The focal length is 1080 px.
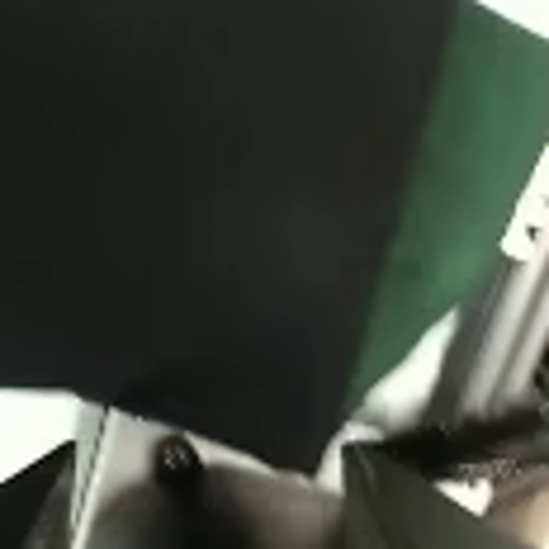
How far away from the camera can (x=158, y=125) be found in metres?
0.297

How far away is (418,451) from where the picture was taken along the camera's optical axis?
0.471 meters

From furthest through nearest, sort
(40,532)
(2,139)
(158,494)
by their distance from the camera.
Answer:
1. (158,494)
2. (2,139)
3. (40,532)

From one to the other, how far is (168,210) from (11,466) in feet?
0.610

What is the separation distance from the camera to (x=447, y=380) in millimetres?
463

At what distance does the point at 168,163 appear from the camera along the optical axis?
30.1 cm

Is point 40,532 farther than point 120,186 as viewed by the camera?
No

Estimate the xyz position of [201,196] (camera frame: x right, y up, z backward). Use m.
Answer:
(-0.021, 0.022, -0.305)

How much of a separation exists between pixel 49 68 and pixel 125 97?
2.2 centimetres

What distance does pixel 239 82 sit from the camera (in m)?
0.298

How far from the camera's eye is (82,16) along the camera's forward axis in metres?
0.285

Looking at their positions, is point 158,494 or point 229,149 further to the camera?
point 158,494

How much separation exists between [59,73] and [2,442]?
7.94 inches

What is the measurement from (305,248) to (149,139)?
56 mm

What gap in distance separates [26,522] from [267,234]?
0.555ft

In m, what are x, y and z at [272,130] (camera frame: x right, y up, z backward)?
(-0.001, 0.040, -0.304)

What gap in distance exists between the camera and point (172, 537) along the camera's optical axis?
420 millimetres

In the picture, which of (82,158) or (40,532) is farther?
(82,158)

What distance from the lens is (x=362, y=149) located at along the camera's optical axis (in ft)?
1.018

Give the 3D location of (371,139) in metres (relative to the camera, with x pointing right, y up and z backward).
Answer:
(0.027, 0.038, -0.310)

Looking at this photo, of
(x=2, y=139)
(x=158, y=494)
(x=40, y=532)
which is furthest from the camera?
(x=158, y=494)

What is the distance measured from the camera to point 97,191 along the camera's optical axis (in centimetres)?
29.9

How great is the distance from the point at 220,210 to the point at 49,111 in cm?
5.5
